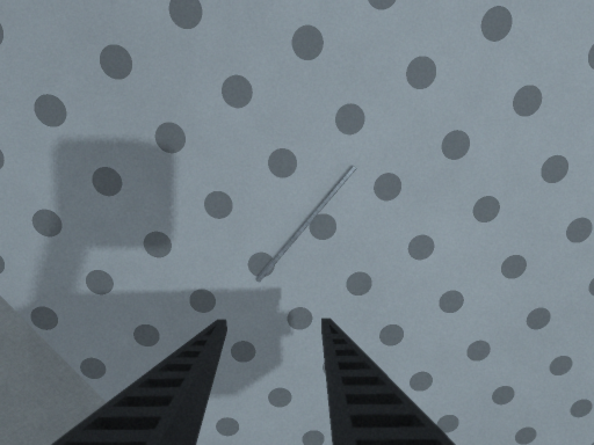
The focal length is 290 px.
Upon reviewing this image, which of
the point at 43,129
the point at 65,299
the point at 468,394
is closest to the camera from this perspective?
the point at 43,129

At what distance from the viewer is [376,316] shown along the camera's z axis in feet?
0.542

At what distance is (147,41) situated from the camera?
0.422ft

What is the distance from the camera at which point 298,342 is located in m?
0.167

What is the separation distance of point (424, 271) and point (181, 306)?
13.4 cm

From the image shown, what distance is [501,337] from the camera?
0.171 meters

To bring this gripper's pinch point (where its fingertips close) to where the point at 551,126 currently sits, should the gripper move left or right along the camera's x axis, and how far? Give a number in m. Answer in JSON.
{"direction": "right", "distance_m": 0.134}

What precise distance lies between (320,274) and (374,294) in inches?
1.29

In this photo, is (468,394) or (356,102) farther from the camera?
(468,394)

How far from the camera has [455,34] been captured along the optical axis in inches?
5.21

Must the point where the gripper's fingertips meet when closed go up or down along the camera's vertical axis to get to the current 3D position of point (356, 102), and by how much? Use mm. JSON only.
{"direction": "up", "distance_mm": 96}

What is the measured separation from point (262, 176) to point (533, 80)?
0.449ft

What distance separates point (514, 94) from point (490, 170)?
37 millimetres

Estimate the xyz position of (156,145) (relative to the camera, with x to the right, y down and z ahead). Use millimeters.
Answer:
(-67, -37, 139)

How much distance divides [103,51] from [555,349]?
0.946 feet

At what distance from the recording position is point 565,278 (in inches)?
6.45

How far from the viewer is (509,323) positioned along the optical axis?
0.169 meters

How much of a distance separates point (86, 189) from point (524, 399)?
28.0 cm

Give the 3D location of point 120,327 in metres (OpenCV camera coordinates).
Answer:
(-0.098, 0.058, 0.161)

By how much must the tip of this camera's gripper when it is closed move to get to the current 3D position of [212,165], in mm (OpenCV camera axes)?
(-32, -67, 31)

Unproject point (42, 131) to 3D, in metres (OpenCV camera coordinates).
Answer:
(-0.119, -0.043, 0.136)

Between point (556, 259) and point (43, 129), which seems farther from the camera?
point (556, 259)

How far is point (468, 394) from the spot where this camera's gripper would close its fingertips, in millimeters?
150

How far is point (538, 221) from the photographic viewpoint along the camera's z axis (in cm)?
15.5

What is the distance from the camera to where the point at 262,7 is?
0.127 m

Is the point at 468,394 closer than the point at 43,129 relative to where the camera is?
No

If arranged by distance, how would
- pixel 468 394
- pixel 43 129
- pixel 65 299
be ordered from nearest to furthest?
1. pixel 43 129
2. pixel 65 299
3. pixel 468 394
